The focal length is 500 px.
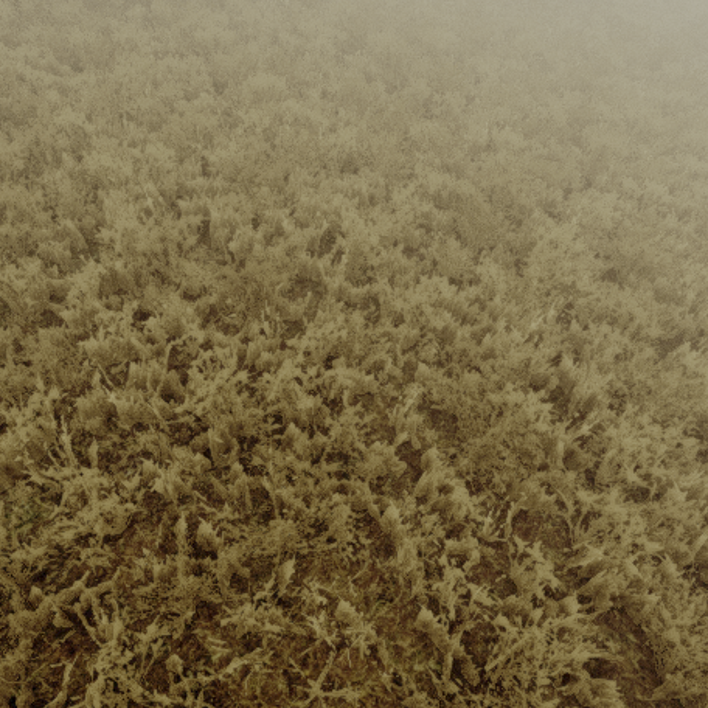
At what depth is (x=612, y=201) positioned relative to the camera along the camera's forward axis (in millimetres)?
7008

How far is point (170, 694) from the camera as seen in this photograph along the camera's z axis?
2992mm

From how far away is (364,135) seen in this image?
7.03 metres

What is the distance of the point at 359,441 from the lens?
4255 mm

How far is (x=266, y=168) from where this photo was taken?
235 inches

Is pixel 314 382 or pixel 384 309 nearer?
pixel 314 382

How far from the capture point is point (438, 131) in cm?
690

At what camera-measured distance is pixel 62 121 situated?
6.17 m

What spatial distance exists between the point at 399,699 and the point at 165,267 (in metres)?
4.14

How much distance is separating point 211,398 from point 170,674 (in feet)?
5.58

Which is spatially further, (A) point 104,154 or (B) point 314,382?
(A) point 104,154

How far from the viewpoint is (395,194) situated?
5.97m

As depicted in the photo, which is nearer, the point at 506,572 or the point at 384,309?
the point at 506,572

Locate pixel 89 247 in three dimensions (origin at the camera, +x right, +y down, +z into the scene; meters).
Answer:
(-2.91, -1.18, 5.37)

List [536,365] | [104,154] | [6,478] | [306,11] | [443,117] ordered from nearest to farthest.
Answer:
[6,478] → [536,365] → [104,154] → [443,117] → [306,11]

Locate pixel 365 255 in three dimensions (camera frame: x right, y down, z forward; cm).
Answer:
(12, -106, 524)

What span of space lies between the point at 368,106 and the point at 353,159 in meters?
1.91

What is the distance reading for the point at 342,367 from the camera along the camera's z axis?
4.39 meters

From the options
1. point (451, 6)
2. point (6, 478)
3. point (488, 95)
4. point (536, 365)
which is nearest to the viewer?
point (6, 478)

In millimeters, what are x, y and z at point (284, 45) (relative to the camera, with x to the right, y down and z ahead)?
(-1278, -5690, 8944)

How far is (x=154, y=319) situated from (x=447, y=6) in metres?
11.8

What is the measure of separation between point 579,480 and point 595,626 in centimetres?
106

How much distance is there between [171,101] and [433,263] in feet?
15.8
